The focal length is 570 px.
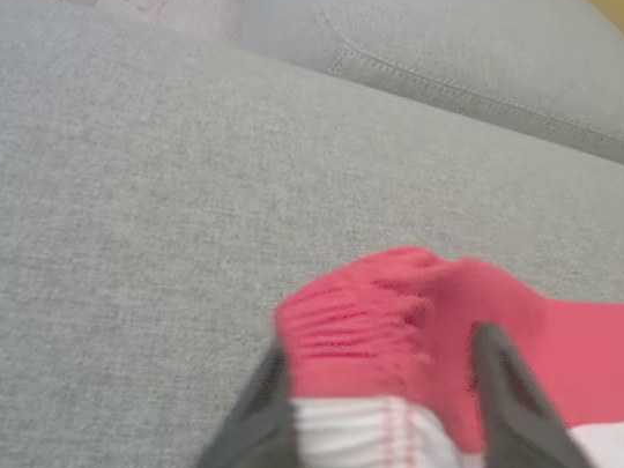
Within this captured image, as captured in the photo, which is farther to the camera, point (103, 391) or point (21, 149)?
point (21, 149)

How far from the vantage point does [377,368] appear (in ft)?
0.292

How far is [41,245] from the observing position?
0.552ft

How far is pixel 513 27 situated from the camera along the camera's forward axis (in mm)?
605

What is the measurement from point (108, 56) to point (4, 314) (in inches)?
6.09

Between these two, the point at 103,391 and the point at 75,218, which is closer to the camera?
the point at 103,391

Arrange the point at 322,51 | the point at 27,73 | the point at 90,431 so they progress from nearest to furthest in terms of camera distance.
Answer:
the point at 90,431
the point at 27,73
the point at 322,51

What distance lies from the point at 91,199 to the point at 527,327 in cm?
13.7

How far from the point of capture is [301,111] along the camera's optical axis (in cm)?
27.9

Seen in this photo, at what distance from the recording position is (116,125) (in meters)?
0.223

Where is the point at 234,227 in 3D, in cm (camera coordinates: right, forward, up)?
(-2.5, 19.5, 0.2)

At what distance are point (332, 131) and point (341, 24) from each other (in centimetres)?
29.3

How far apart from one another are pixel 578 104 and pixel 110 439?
0.553 m

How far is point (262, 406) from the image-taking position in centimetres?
8.5

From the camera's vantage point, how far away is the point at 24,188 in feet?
0.603

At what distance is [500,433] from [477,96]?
48.1cm

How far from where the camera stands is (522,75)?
544mm

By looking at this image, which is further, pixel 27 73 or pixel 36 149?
pixel 27 73

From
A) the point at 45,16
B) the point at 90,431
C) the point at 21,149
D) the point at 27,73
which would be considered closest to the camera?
the point at 90,431

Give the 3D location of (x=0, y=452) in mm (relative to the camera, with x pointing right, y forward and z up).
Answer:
(-65, 123, -46)

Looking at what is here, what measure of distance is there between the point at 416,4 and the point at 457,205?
0.388 m

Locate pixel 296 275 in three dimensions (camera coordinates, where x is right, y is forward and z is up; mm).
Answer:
(-4, 185, -14)

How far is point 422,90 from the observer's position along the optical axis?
19.95 inches
